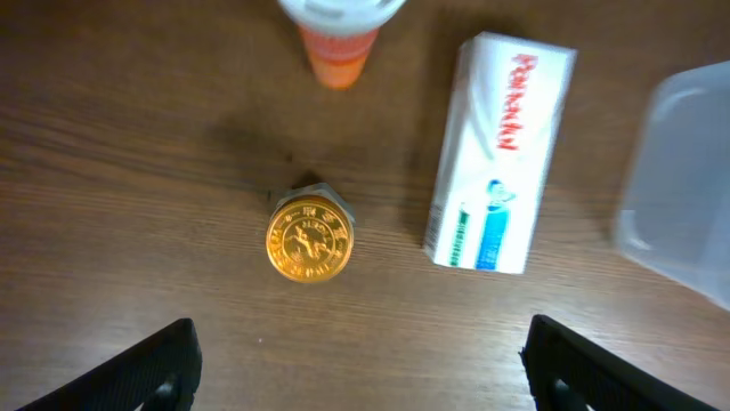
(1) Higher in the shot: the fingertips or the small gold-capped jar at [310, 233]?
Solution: the small gold-capped jar at [310, 233]
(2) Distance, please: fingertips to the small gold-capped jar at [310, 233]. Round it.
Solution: 8 centimetres
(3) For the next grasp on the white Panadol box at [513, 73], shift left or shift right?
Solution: right
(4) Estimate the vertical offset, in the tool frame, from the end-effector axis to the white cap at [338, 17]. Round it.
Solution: up by 7 centimetres
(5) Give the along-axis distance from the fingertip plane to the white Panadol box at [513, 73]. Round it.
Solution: 12 centimetres
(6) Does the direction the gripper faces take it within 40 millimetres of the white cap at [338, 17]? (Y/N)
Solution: N
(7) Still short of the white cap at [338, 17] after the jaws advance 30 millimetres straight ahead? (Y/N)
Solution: N
